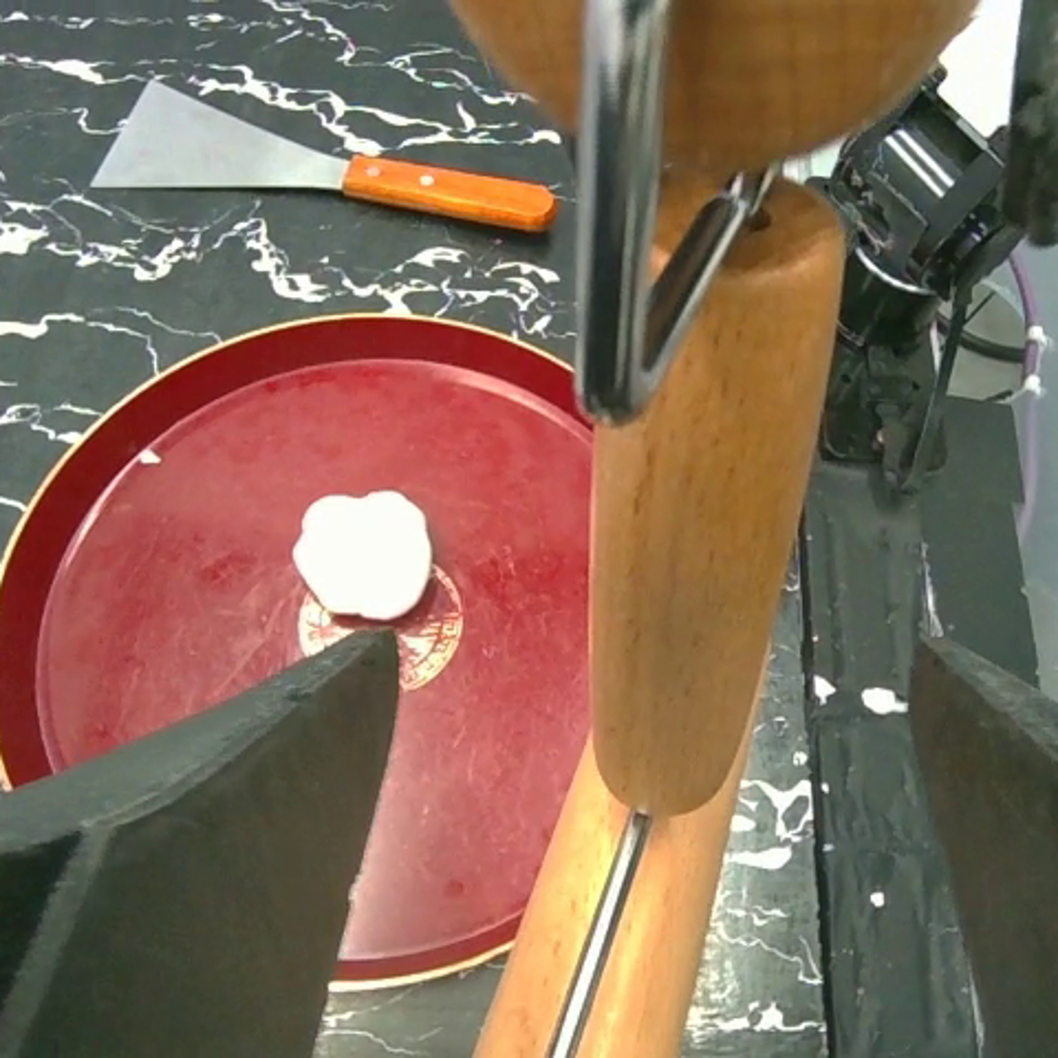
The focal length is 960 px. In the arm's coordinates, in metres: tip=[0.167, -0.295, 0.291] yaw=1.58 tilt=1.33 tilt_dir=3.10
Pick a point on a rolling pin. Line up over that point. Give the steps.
Rolling pin: at (697, 552)
Going straight down, the gripper lands at: (648, 650)
Error right in the picture: about -0.006 m, after correcting for the viewing angle (in raw pixels, the point is right of the landing spot)
Error up in the picture: about -0.008 m, after correcting for the viewing angle (in raw pixels, the point is above the landing spot)
Picture right, in the arm's axes = (cos(yaw), sin(yaw)) = (cos(1.58), sin(1.58)) = (-0.009, 1.000)
Picture up, in the arm's axes = (-sin(yaw), cos(yaw)) = (-1.000, -0.009)
Move = error right * picture right + error up * picture up = -0.006 * (-0.009, 1.000) + (-0.008) * (-1.000, -0.009) = (0.008, -0.006) m
New position = tip + move = (0.167, -0.295) + (0.008, -0.006) = (0.175, -0.301) m
Distance to move = sqrt(0.008^2 + (-0.006)^2) = 0.010 m
Lined up before moving (within 0.02 m)? 0.010 < 0.02, so yes
